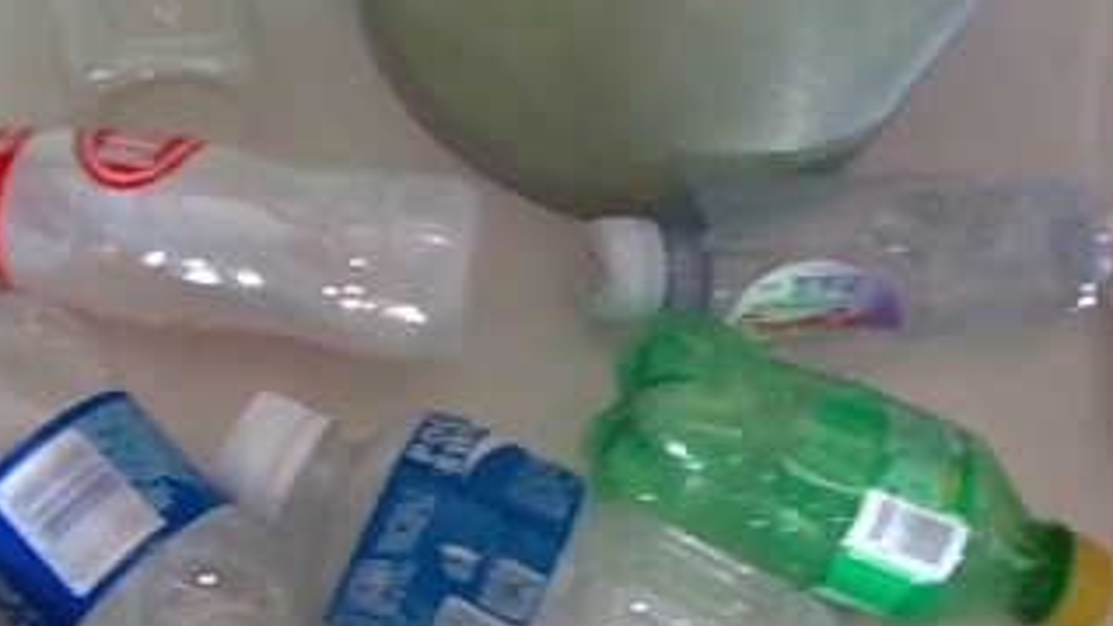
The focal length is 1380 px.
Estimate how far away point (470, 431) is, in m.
0.352
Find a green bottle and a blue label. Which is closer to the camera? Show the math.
Green bottle: at (834, 487), depth ≈ 37.2 cm
Blue label: at (446, 578), depth ≈ 32.7 cm
Depths: 32.7 < 37.2
Closer: blue label
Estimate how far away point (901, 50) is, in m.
0.431
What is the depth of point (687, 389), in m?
0.379
